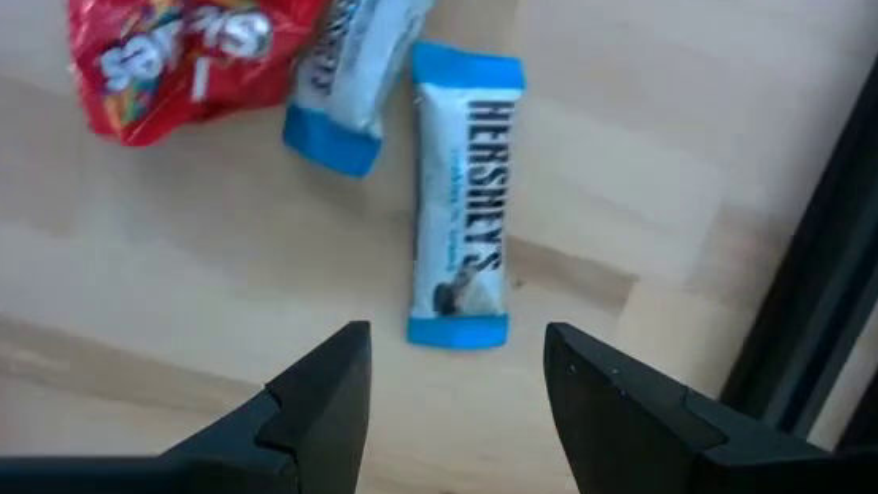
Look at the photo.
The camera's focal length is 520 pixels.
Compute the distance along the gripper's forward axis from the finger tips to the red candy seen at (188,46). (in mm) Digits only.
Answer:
52
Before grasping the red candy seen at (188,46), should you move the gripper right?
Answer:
Nope
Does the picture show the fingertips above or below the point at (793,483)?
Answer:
Above
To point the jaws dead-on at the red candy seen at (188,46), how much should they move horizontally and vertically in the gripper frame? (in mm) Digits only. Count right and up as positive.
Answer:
-73, 62
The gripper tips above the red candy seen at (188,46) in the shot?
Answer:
Nope
